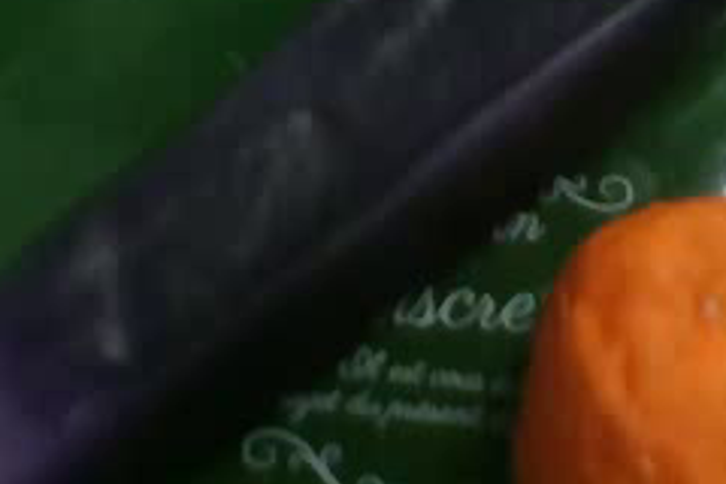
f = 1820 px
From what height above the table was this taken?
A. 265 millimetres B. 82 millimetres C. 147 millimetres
A. 265 millimetres
